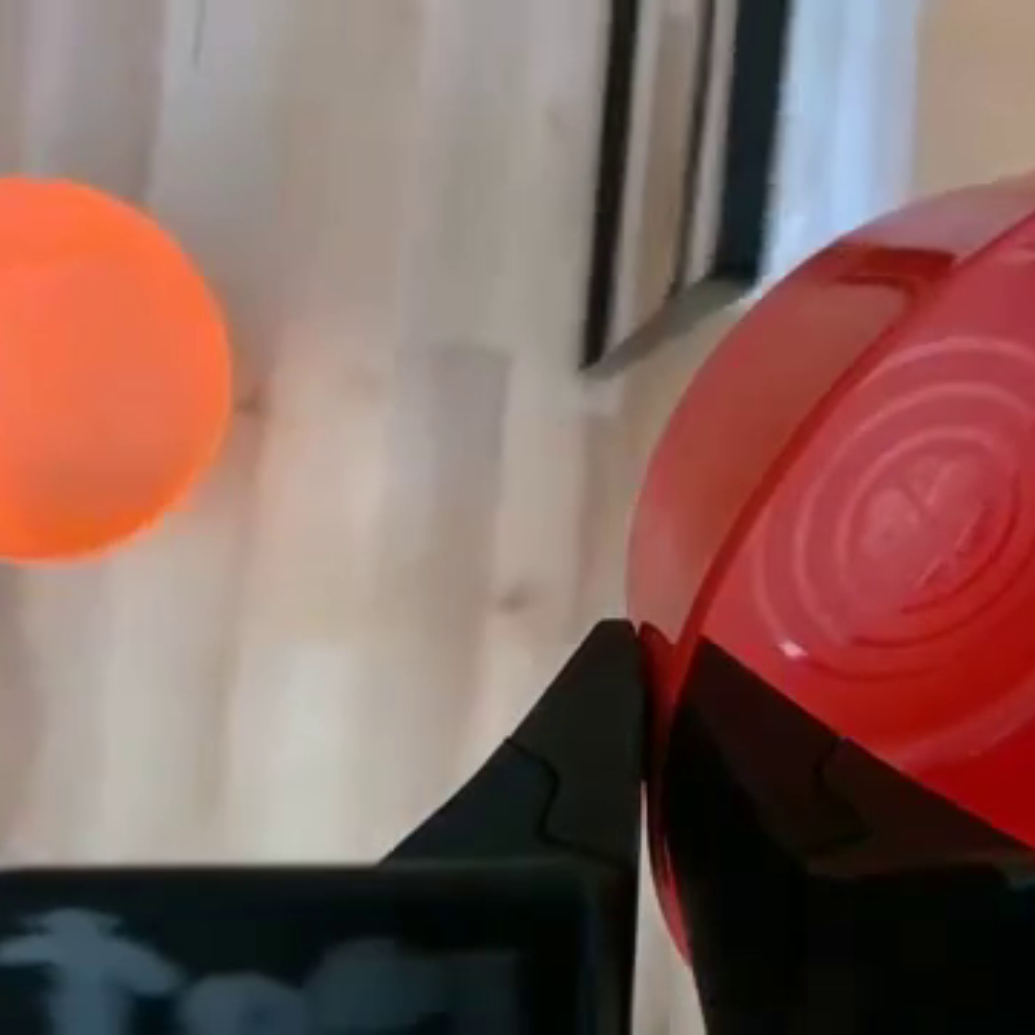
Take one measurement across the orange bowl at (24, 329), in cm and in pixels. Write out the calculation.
True size ≈ 12.0 cm
Edges: (25, 179), (25, 559)
Size in pixels = 559 - 179 = 380 px
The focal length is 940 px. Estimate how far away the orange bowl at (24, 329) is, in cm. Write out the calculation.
Depth = focal length · true size / size in pixels = 940 · 12.0 / 380 = 29.7 cm
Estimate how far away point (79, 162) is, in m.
0.325
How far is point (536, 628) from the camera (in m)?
0.350
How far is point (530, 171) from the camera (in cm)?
34.7
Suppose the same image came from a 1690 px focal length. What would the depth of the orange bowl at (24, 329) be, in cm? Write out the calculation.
Depth = focal length · true size / size in pixels = 1690 · 12.0 / 380 = 53.4 cm
